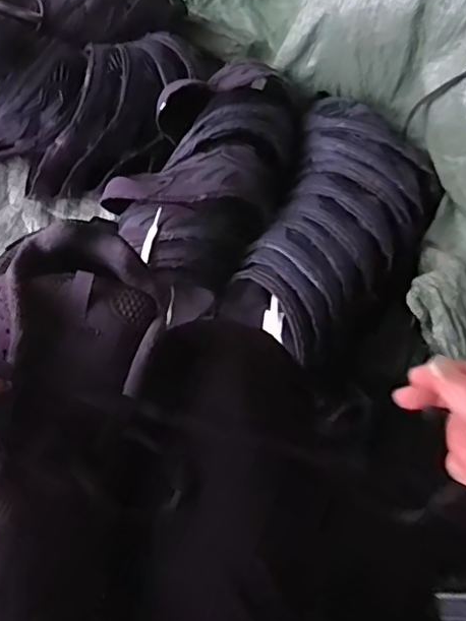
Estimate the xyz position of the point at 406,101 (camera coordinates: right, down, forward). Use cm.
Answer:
(24.0, -29.6, 81.3)

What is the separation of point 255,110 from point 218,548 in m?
0.550

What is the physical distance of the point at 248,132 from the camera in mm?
707

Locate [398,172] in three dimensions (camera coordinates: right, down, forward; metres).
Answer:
(0.206, -0.179, 0.747)

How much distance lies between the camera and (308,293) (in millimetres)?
659

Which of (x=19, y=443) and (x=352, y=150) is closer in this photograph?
(x=19, y=443)

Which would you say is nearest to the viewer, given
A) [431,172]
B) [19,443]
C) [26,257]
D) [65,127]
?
[19,443]

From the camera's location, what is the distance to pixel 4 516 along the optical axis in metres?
0.304

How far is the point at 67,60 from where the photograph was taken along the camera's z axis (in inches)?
26.89

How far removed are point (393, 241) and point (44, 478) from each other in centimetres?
54.2

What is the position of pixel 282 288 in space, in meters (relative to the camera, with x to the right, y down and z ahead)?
(0.053, -0.028, 0.662)

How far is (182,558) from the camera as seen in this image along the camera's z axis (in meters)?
0.354

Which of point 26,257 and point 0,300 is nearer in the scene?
point 0,300

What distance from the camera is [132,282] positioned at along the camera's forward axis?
379 mm

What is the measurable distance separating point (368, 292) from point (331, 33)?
354 millimetres

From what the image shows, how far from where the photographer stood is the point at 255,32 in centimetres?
93.0

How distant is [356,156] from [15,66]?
443mm

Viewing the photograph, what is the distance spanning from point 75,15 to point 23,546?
2.286ft

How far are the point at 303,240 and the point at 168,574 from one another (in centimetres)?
43.8

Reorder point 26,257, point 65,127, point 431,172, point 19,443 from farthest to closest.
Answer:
point 431,172 > point 65,127 > point 26,257 > point 19,443

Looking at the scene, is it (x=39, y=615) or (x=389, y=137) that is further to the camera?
(x=389, y=137)

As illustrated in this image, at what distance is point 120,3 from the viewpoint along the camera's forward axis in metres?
0.762

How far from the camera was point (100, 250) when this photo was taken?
363mm
